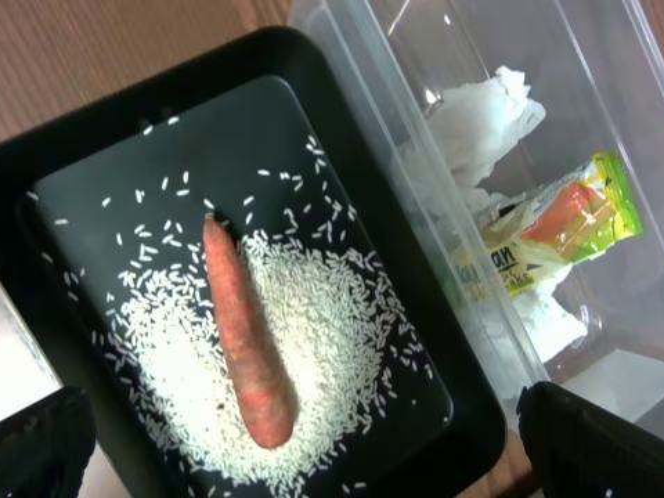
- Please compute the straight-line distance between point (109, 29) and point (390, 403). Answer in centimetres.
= 27.7
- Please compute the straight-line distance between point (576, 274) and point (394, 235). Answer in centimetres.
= 15.1
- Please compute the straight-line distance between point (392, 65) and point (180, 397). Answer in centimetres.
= 20.4
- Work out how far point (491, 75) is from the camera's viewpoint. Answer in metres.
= 0.308
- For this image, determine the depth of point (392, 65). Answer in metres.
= 0.185
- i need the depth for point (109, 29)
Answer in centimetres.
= 24.3
